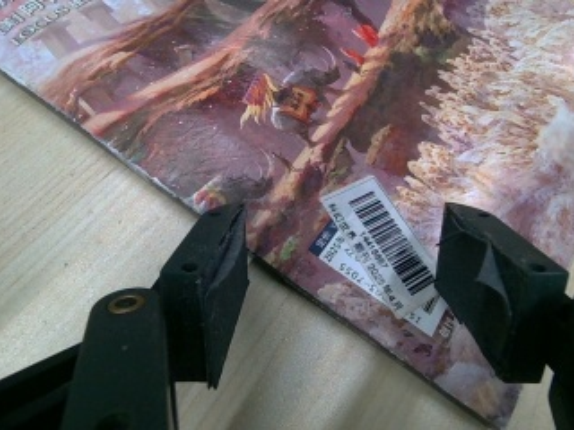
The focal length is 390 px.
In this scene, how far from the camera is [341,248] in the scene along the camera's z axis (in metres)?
0.114

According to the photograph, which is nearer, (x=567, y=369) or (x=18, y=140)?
(x=567, y=369)

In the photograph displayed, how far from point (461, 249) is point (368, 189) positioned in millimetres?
43

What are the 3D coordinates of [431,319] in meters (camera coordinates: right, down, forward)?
(0.041, 0.030, 0.107)

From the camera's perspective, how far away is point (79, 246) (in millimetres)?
111

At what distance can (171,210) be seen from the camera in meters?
0.117

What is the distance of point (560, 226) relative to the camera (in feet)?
0.400

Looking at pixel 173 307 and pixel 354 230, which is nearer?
pixel 173 307

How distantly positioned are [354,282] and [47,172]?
9.7 centimetres

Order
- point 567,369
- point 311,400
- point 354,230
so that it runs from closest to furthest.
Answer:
point 567,369
point 311,400
point 354,230

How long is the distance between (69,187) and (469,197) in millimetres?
124

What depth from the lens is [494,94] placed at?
143mm

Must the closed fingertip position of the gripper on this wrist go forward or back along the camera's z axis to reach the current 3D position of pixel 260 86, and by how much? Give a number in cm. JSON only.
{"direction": "forward", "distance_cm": 2.1}

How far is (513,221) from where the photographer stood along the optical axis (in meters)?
0.122

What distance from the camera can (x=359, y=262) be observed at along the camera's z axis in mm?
113

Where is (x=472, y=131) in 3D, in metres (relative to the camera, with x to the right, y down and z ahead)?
(0.066, -0.030, 0.134)

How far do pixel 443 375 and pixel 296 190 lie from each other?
0.218 ft

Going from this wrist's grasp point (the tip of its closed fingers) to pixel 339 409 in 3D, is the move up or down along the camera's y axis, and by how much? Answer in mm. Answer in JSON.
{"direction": "down", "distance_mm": 41}

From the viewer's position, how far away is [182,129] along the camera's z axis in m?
0.128

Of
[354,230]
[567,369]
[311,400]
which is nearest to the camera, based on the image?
[567,369]

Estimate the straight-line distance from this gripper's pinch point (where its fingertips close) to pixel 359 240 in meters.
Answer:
0.006

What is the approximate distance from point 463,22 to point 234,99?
4.06 inches

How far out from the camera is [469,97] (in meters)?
0.141

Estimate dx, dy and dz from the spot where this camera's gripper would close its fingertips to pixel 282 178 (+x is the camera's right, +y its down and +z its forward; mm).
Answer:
(-18, -19, 10)

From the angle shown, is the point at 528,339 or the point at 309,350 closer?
the point at 528,339

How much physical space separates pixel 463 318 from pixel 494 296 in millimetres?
13

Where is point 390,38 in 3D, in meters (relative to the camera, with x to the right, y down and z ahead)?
(0.040, -0.069, 0.148)
